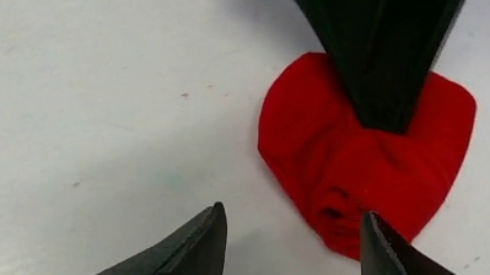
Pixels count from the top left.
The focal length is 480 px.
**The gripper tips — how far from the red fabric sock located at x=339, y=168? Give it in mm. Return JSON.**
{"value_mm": 45}

